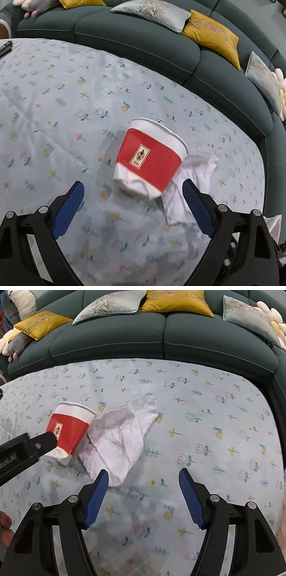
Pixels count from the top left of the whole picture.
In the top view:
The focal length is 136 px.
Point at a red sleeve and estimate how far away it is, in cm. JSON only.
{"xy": [149, 158], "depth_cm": 15.6}
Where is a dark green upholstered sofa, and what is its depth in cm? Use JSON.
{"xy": [143, 44], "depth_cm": 52.3}
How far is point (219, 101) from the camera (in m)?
0.609
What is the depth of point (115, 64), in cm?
25.6
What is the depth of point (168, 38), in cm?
50.4
